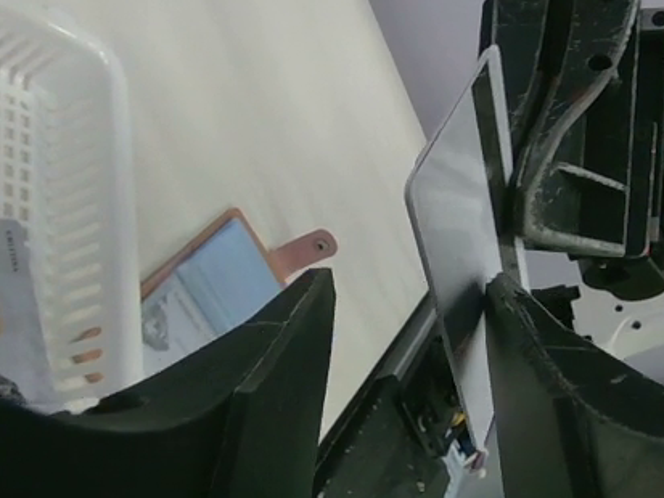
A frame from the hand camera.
distance from camera to the spot at <37, 373> - 279 millimetres
distance from camera to the spot at <397, 301> - 594 millimetres
distance from camera to the spot at <586, 65> - 198 millimetres
distance from camera to the spot at <385, 288> - 582 millimetres
distance from camera to the spot at <320, 325> - 107 millimetres
distance from camera to the spot at <127, 29> - 387 millimetres
the spot at <438, 227> distance from viewpoint - 122 millimetres
estimated 3D distance, the spot at <320, 325> to the spot at <385, 288> - 478 millimetres
